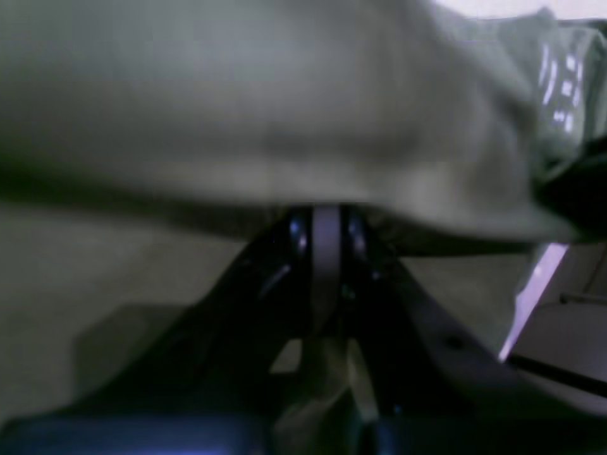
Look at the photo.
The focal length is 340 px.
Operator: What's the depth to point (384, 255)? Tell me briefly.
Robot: Approximately 88 mm.
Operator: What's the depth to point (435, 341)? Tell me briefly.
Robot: About 61 mm.
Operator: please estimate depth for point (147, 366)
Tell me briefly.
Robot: Roughly 59 mm.
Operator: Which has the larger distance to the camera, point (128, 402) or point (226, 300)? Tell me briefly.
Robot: Probably point (226, 300).
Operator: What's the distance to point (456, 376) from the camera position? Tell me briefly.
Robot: About 54 mm.
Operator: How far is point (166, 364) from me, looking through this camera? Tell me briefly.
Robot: 59 mm, roughly.
